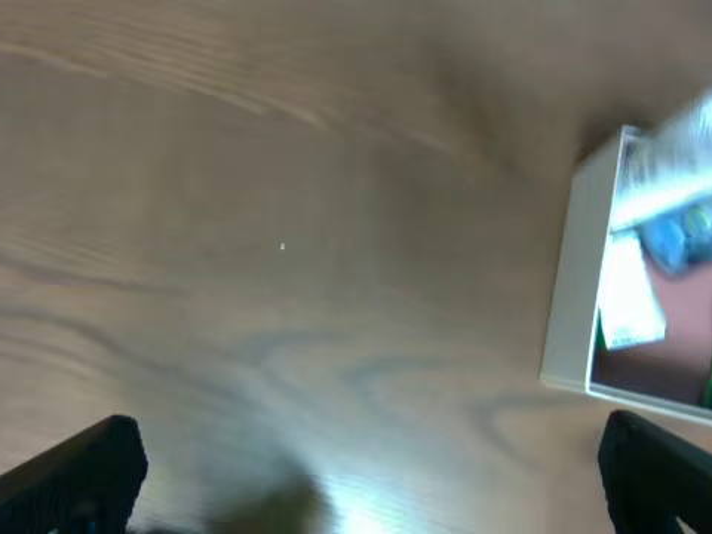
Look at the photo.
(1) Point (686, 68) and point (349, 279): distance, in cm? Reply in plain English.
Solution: The distance is about 38.1 centimeters.
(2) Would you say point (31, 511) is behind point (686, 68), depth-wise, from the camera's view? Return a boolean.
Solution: False
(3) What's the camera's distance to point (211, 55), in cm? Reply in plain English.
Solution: Roughly 46.8 centimeters.
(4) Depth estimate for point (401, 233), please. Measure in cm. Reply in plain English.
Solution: Approximately 43.5 centimeters.
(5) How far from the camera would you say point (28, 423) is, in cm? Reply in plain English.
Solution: I'd estimate 41.5 centimeters.
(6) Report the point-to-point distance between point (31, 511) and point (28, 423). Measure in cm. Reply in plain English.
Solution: That's roughly 43.5 centimeters.
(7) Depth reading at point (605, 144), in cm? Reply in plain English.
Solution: 44.5 centimeters or so.
